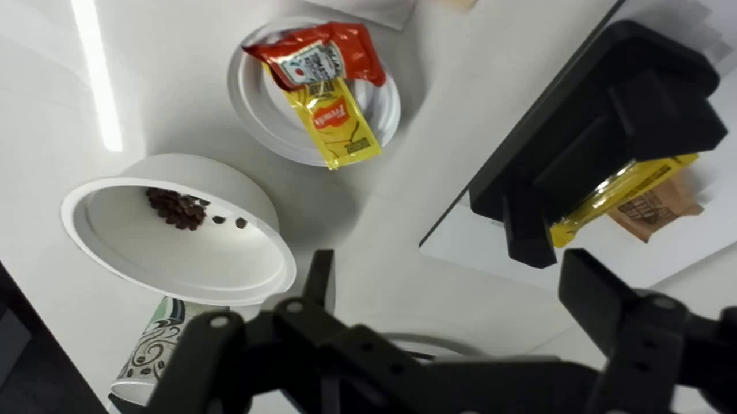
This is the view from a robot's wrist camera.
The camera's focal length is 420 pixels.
If the image were wrongly displayed as its mirror image, which way would one look from the brown condiment packet at pixel (666, 203) to find the red condiment packet at pixel (326, 52), right or left?
a) left
b) right
b
If the two vertical halves of the frame changed places, would the brown condiment packet at pixel (666, 203) be found to the right of the centre line?
a) yes
b) no
b
